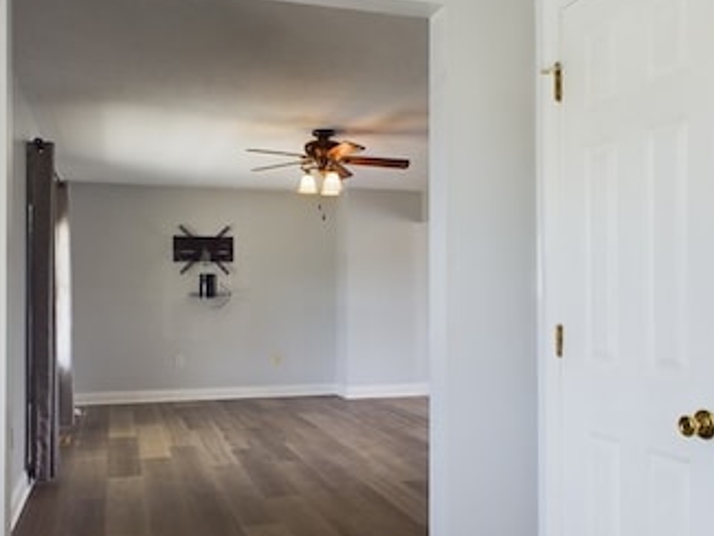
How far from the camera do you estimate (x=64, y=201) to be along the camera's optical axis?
18.2 feet

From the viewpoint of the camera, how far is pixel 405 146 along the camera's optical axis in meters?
6.03

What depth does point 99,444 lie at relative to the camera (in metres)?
5.75

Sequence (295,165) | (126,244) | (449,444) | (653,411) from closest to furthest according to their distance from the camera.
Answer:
(653,411), (449,444), (295,165), (126,244)

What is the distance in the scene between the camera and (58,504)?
13.4 ft

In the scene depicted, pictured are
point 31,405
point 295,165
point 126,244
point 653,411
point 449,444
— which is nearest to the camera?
point 653,411

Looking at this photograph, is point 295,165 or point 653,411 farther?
point 295,165

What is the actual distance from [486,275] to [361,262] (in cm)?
607

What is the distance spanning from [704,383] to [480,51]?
114cm

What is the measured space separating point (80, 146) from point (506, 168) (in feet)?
15.5

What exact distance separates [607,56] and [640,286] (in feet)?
2.05

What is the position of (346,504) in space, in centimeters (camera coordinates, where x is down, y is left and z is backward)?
(138, 6, -410)

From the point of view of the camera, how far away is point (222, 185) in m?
7.91

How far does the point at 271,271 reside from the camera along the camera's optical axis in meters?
8.29

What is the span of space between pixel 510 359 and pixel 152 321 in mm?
6373

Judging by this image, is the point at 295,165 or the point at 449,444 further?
the point at 295,165

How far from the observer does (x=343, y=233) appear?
326 inches

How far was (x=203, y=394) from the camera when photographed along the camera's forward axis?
802cm

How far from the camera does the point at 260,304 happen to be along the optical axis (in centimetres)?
825

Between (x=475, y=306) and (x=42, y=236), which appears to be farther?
(x=42, y=236)

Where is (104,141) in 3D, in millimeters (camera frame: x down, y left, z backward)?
(-1016, 2044, -5759)

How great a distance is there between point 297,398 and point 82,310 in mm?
2566

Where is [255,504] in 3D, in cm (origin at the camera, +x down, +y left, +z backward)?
(139, 59, -411)
